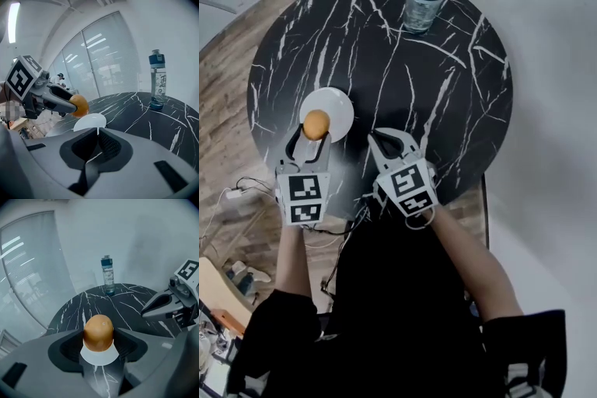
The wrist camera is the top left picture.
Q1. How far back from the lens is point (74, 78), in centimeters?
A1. Approx. 186 cm.

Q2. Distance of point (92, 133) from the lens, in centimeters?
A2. Approx. 9 cm.

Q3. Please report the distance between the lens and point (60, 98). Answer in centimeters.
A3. Approx. 13 cm.

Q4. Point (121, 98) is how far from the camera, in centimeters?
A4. Approx. 43 cm.

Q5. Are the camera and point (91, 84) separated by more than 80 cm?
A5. Yep.

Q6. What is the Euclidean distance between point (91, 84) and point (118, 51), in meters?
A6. Approx. 1.06 m.

